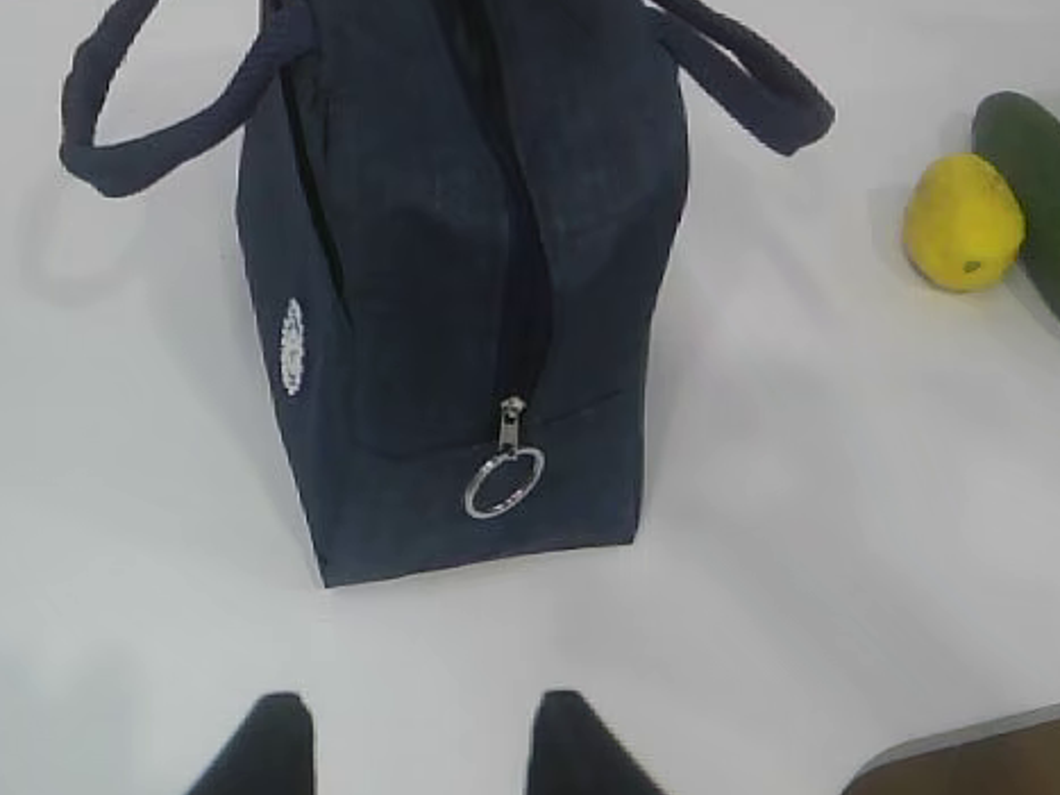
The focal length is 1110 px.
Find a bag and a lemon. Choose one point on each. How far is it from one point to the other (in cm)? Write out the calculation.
Bag: pixel (461, 176), depth ≈ 29.6 cm
Lemon: pixel (961, 219), depth ≈ 48.3 cm
Gap across the image ≈ 22.6 cm
Depth gap = 48.3 - 29.6 = 18.7 cm
Straight-line distance = sqrt(gap across the image^2 + depth gap^2) = sqrt(22.6^2 + 18.7^2) = 29.3 cm
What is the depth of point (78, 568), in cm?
42.3
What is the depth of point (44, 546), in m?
0.43
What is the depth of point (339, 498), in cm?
38.3
